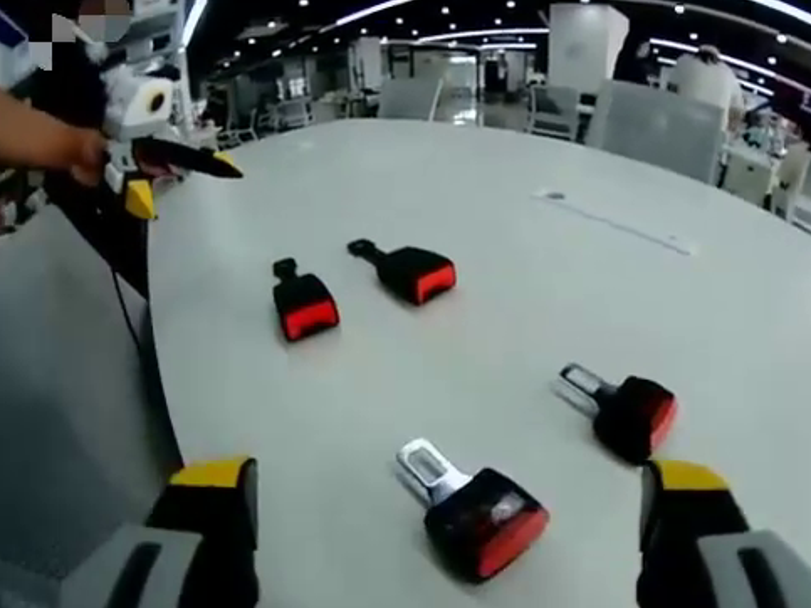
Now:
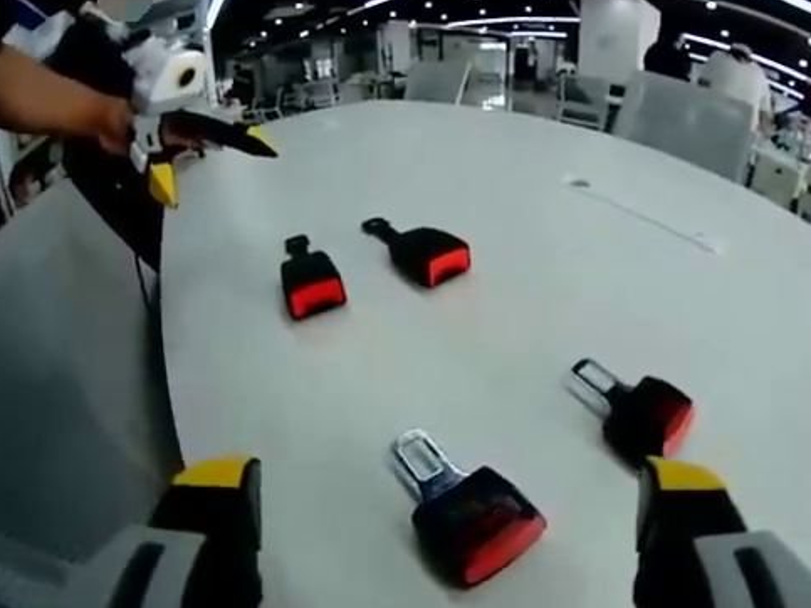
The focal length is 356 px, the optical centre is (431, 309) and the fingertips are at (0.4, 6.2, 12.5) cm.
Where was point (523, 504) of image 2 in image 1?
[526, 499]
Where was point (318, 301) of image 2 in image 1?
[312, 322]
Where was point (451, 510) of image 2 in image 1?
[460, 510]
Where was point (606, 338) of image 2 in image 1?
[589, 344]
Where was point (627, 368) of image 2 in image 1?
[610, 370]
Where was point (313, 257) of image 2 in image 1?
[302, 280]
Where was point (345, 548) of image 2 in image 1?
[359, 555]
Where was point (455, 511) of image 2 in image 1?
[464, 511]
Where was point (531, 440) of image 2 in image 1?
[526, 443]
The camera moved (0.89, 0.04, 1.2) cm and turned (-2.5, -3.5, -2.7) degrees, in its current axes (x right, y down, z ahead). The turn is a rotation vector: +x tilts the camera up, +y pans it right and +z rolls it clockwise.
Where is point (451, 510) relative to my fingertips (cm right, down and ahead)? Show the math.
Match in image 1: (460, 510)
Lens distortion: large, but it has little effect on this depth
With the camera's turn undone = (460, 510) rotated by (2.5, 3.5, 2.7) degrees = (472, 493)
Disparity in x = 472 - 451 = 21 px
Pixels from centre = 472 - 431 = 41 px
Depth = (focal length * move right - pixels from centre * move ahead) / disparity = (356 * 0.89 - 41 * 1.2) / 21 = (316.84 - 49.2) / 21 = 267.64 / 21 = 12.7 cm
Right of the camera ~ 0.8 cm
Down from the camera ~ 8.1 cm
Offset = (right, down, depth) - fingertips = (0.8, 8.1, 12.7) - (0.4, 6.2, 12.5) = (0.4, 1.9, 0.2) cm
Between the fingers? no
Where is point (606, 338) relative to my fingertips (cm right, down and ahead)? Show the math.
Match in image 1: (589, 344)
Lens distortion: too large to triangulate
Depth ~ 25.0 cm
Right of the camera ~ 13.5 cm
Down from the camera ~ 2.2 cm
Offset = (right, down, depth) - fingertips = (13.5, 2.2, 25.0) - (0.4, 6.2, 12.5) = (13.1, -4.0, 12.5) cm
Between the fingers? no
